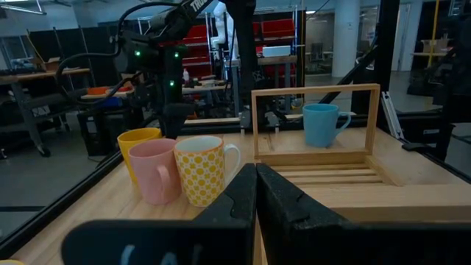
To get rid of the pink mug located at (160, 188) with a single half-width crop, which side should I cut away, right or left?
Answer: left
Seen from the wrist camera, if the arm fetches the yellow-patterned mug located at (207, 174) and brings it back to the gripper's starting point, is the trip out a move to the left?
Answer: yes
